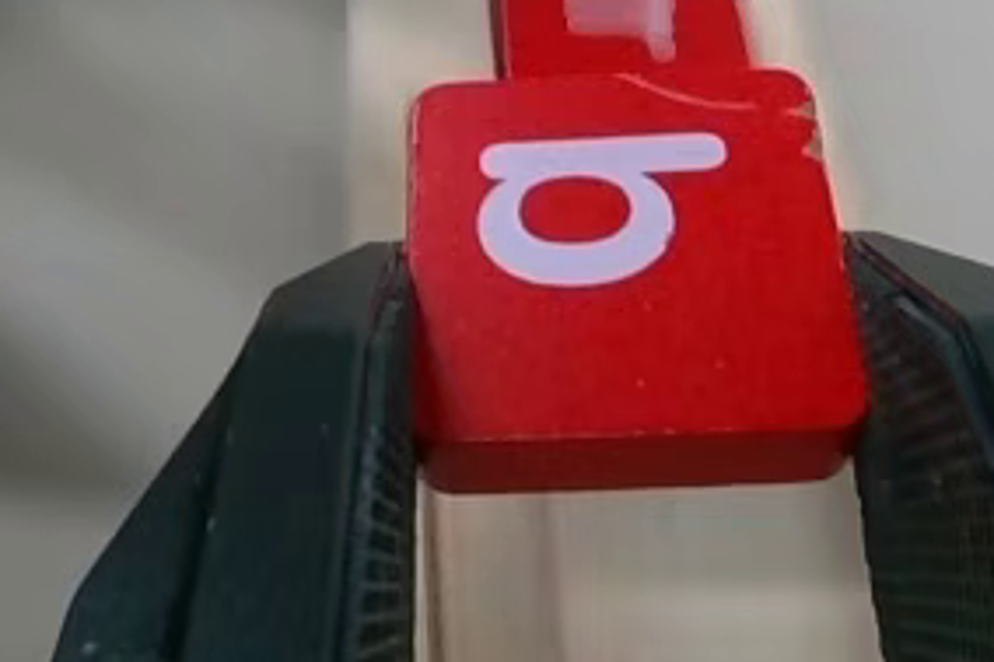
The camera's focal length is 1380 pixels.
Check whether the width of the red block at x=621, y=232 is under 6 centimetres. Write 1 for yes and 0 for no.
1
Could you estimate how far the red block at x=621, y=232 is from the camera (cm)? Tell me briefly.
Roughly 9.6 centimetres.
